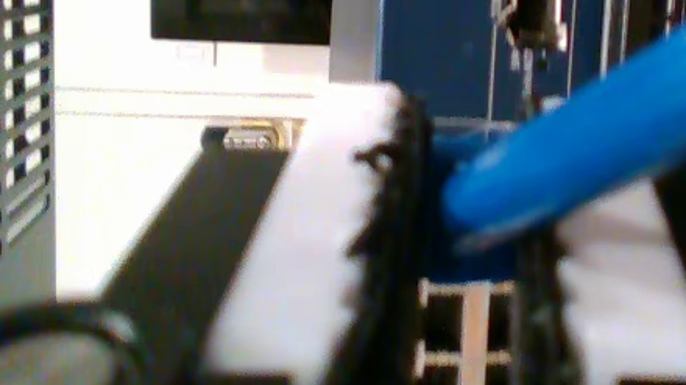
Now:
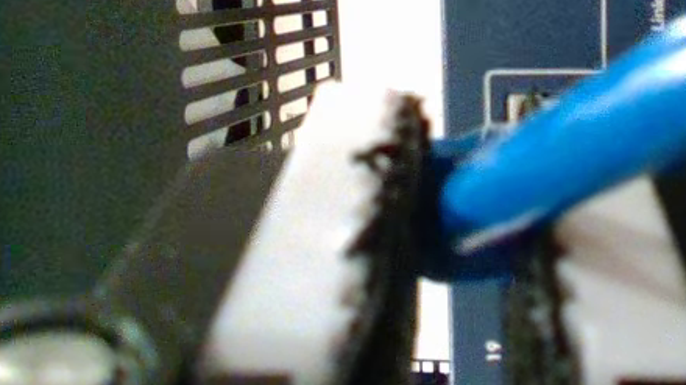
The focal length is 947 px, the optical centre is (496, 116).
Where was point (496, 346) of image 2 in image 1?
hidden
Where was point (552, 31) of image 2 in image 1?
[456, 92]
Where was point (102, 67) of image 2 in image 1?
out of view
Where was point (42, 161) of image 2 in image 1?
out of view
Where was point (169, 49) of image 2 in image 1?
out of view
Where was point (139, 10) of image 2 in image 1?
out of view
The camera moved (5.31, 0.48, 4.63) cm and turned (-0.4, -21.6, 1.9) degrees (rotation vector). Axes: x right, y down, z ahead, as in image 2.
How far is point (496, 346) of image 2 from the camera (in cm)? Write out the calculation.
Match in image 1: hidden, so can't triangulate
Depth by eye ~ 13.6 cm
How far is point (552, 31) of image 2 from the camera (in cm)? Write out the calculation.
Match in image 1: (456, 92)
Lens distortion: small
With the camera's turn undone = (456, 92) rotated by (0.4, 21.6, -1.9) degrees = (824, 79)
Parallax in x = 824 - 552 = 272 px
Pixels from centre = 824 - 496 = 328 px
Depth = (focal length * move right - pixels from centre * move ahead) / parallax = (947 * 5.31 - 328 * 4.63) / 272 = (5028.57 - 1518.64) / 272 = 3509.93 / 272 = 12.9 cm
